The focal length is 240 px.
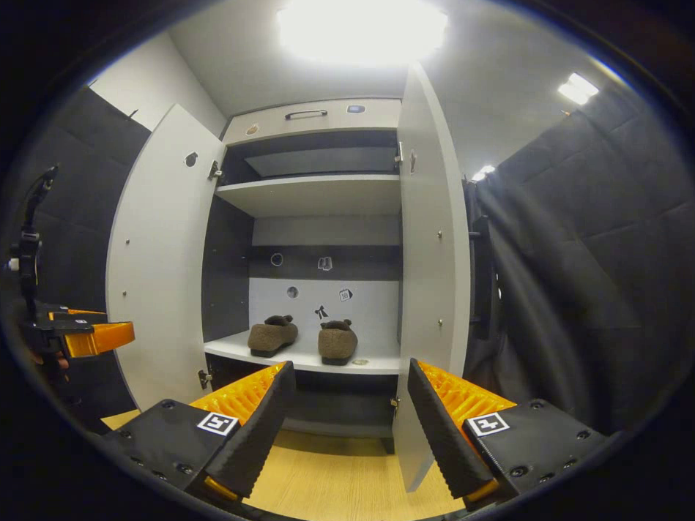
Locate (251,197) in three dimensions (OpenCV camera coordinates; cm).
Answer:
(-26.2, -19.4, 58.0)

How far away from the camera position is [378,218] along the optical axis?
735 mm

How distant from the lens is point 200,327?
44.7 cm

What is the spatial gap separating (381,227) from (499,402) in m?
0.685

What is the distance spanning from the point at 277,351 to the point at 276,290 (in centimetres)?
27.6

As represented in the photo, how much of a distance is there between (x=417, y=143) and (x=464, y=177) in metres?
1.404

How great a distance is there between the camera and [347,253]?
72.6 cm

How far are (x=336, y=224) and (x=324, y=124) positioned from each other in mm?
359

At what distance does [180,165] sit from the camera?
358 millimetres

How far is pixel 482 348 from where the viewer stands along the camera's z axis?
100.1cm

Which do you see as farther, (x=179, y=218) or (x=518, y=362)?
(x=518, y=362)

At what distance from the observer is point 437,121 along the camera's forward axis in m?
0.208

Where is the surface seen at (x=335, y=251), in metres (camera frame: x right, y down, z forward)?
(-0.039, -0.033, 0.730)

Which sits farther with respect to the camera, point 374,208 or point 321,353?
point 374,208

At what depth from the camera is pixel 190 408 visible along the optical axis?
62mm

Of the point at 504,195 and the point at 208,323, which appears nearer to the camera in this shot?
the point at 208,323

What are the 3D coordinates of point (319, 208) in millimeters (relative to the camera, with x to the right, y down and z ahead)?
(-84, -178, 682)

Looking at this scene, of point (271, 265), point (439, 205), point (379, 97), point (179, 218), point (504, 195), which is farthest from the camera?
point (504, 195)

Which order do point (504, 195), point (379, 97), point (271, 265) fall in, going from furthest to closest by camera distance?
1. point (504, 195)
2. point (271, 265)
3. point (379, 97)

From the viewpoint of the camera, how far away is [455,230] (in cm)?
18.9

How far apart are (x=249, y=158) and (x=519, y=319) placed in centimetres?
130.4

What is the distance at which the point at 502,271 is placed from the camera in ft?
3.372

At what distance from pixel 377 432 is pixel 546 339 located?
80.2 cm
